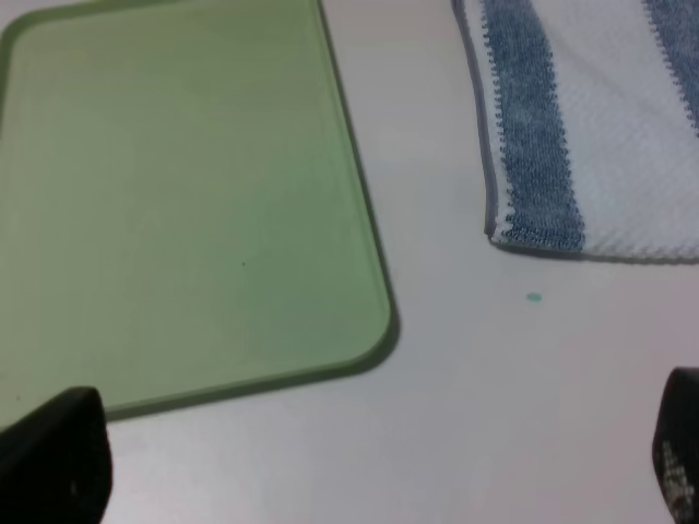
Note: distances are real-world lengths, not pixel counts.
Question: Give an estimate of the distance between the point at [74, 206] and the point at [405, 251].
Answer: 231 millimeters.

Question: Give an estimate of the distance between the point at [500, 273] and the point at [448, 309].
Answer: 42 millimeters.

Question: Give an estimate of the distance between the point at [524, 253] and the point at [117, 313].
Answer: 259 millimeters.

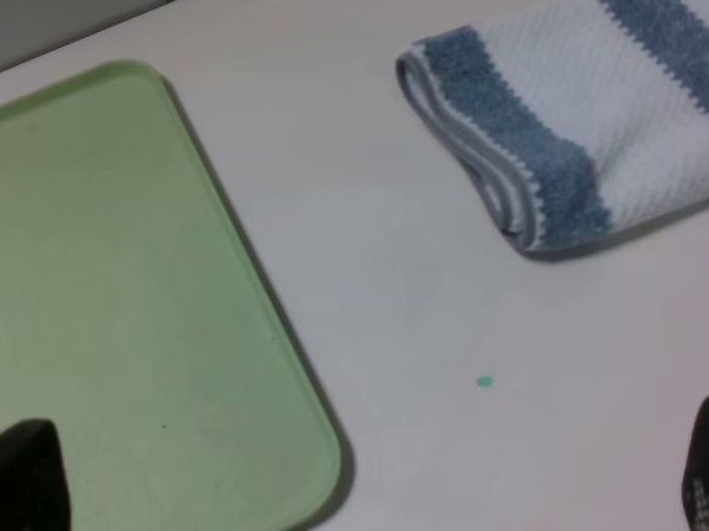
Question: Give an estimate of the distance between the point at [75, 238] and the point at [378, 38].
Answer: 262 millimeters.

Question: Give an estimate of the distance between the point at [200, 489] and the point at [311, 243].
Answer: 165 millimeters.

Question: Give an estimate of the distance between the point at [699, 131] and the point at [462, 173].
Answer: 141 millimeters.

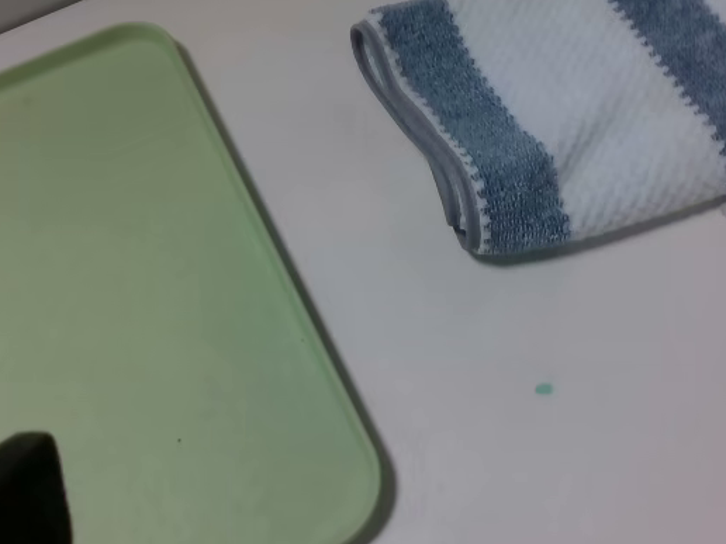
Question: Give an estimate of the distance between the point at [3, 190] and the point at [374, 513].
Answer: 303 millimeters.

Question: Give an estimate of the distance between the point at [653, 411] and the point at [78, 366].
Answer: 297 millimeters.

Question: Give an estimate of the distance between the point at [614, 56] and the point at [590, 279].
Answer: 116 millimeters.

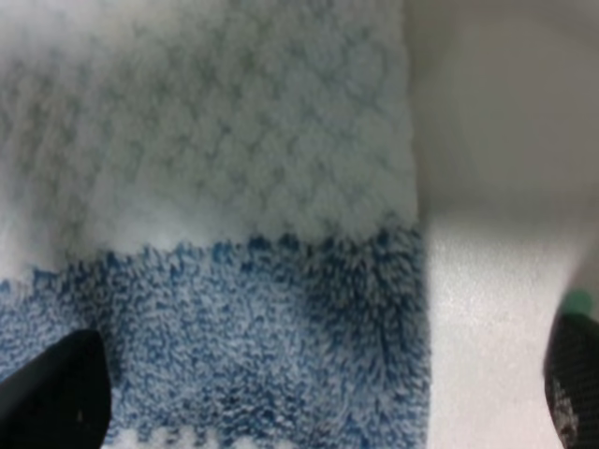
Question: Give an estimate of the distance between the point at [423, 165] and the point at [359, 37].
Answer: 25 millimeters.

Question: Give an estimate of the distance between the point at [280, 108] and the point at [229, 214].
Answer: 24 millimeters.

Question: Give an estimate of the distance between the point at [277, 169] and the point at [454, 94].
Answer: 34 millimeters.

